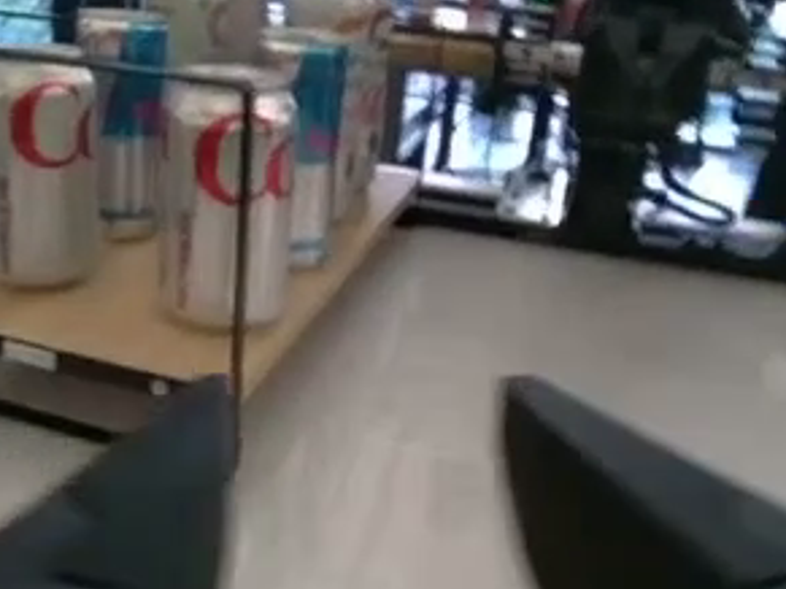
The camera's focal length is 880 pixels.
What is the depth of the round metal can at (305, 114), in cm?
51.3
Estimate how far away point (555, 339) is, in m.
0.590
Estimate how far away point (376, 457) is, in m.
0.435
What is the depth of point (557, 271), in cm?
72.3
